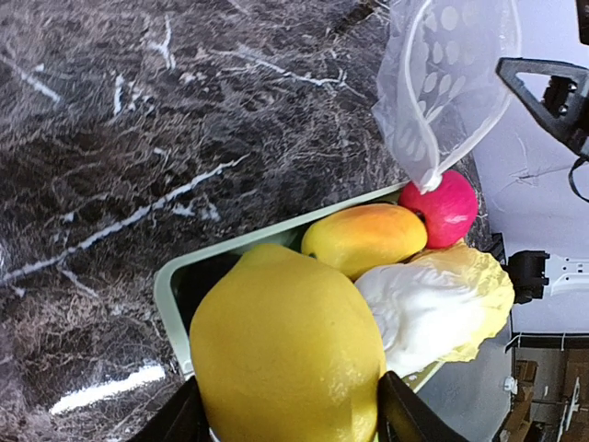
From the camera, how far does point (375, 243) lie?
0.223m

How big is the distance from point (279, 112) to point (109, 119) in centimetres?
17.6

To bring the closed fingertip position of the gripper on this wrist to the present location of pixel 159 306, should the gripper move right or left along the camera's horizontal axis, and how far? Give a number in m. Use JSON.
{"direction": "left", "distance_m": 0.072}

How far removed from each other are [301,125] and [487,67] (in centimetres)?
20.6

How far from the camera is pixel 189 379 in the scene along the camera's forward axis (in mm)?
85

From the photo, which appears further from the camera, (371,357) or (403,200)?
(403,200)

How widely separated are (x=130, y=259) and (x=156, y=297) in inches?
3.46

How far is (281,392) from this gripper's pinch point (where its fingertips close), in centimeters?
2.5

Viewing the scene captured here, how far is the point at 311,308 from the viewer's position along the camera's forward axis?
80 millimetres

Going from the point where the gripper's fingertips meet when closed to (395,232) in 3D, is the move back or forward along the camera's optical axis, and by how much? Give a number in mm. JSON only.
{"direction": "forward", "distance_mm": 142}

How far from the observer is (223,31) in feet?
0.993

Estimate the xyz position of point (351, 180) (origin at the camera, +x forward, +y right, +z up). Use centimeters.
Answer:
(37.4, 7.8, 5.0)

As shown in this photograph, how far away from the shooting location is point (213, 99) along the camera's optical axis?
0.288m

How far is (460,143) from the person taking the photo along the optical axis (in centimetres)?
22.8

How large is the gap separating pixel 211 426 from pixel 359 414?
4.4cm

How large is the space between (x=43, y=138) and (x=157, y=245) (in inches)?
5.27

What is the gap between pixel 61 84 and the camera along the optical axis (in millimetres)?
206

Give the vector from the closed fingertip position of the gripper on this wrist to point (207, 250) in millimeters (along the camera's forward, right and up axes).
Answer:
(87, -48, 37)

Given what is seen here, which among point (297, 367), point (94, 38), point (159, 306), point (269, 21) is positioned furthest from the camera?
point (269, 21)

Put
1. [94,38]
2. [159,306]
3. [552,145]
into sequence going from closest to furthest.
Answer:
1. [159,306]
2. [94,38]
3. [552,145]

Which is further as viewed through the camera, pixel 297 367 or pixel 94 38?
pixel 94 38

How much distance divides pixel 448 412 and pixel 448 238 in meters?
0.411

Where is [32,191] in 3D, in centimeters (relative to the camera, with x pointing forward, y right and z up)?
(18.9, -19.7, 2.4)

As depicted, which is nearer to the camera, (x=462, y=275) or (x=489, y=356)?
(x=462, y=275)

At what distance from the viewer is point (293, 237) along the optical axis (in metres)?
0.238

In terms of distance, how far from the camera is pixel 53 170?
200mm

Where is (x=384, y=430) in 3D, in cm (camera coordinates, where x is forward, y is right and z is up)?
(8.4, 3.2, -6.7)
